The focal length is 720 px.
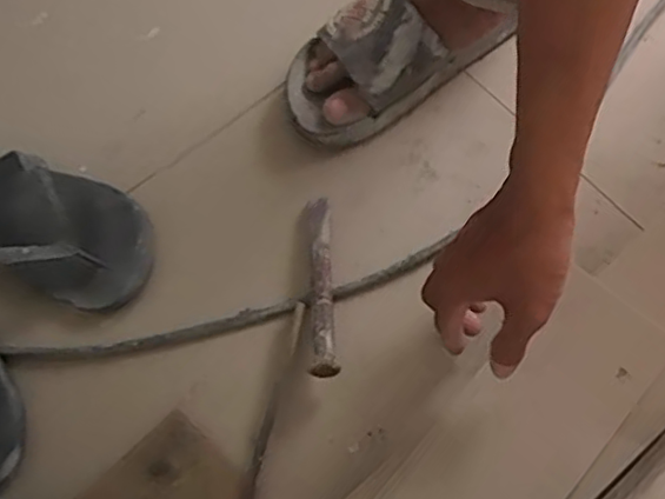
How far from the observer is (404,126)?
0.643 meters

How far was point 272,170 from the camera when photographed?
2.117 feet

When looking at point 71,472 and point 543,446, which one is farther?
point 71,472

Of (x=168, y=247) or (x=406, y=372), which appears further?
(x=168, y=247)

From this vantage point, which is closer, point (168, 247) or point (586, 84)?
point (586, 84)

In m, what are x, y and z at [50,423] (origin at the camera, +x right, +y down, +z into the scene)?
(-0.209, 0.132, 0.598)

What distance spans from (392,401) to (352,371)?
1.61 inches

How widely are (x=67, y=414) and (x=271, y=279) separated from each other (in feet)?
0.596

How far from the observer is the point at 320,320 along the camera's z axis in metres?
0.560

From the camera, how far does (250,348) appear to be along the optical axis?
590mm

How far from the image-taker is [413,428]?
51.4cm

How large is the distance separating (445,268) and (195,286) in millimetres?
231

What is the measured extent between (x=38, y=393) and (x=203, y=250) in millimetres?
163

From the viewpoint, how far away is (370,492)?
0.497m

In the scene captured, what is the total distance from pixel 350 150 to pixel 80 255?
23.5cm

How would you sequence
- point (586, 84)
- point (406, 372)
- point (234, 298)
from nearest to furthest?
1. point (586, 84)
2. point (406, 372)
3. point (234, 298)

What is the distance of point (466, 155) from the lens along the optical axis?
60.7 cm

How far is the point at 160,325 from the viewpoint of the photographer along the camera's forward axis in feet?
1.992

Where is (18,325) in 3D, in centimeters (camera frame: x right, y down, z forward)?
(-25.1, 6.1, 64.6)

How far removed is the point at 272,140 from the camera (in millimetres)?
656

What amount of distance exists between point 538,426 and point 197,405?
260 millimetres

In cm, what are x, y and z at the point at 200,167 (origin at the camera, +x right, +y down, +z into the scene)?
(-11.2, -7.3, 66.3)

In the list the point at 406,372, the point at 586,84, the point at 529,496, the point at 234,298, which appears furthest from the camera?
the point at 234,298
